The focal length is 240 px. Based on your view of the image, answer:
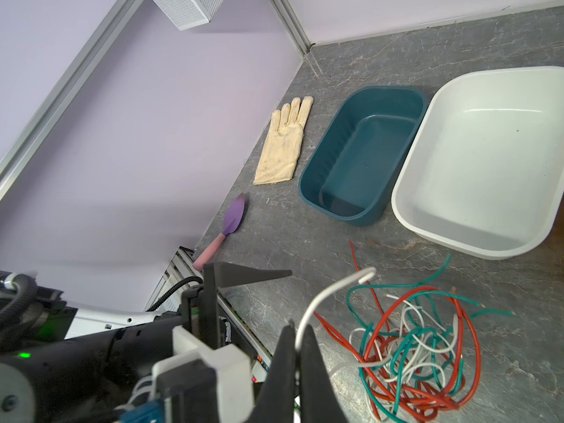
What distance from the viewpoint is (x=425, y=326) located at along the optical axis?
309mm

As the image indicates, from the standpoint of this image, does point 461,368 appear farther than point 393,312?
No

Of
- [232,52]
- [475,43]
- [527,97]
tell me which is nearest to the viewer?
[527,97]

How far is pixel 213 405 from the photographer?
12.9cm

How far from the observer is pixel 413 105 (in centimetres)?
39.6

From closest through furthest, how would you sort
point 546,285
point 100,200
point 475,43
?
point 546,285
point 475,43
point 100,200

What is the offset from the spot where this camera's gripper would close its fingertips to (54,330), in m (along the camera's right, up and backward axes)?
(-0.195, -0.046, -0.119)

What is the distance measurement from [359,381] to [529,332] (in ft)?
0.683

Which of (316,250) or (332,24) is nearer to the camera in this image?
(316,250)

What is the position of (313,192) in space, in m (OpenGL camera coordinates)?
(0.065, 0.037, -0.475)

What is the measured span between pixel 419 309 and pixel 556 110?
0.304 meters

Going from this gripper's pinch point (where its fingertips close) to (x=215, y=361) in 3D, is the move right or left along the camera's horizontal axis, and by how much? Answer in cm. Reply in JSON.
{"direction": "left", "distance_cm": 4.2}

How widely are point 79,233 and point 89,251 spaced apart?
0.048 meters

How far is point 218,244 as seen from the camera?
24.38 inches

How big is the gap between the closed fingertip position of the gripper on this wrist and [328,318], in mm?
327

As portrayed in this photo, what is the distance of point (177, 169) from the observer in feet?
2.128

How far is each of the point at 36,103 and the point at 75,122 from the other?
5.6 centimetres

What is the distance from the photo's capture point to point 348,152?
1.596 ft

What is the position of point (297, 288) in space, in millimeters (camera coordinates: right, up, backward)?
(31, -134, -448)

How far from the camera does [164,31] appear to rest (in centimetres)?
54.4

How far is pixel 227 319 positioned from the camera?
0.513m

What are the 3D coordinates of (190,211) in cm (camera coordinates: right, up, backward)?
(-26.3, 0.1, -71.0)

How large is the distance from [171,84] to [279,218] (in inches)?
15.84

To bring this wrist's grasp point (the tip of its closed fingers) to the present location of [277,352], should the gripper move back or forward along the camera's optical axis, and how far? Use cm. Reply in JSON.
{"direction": "back", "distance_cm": 2.0}

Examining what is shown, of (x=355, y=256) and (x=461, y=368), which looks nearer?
(x=461, y=368)

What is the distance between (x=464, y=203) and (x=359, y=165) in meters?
0.188

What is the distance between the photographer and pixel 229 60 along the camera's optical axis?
2.142 ft
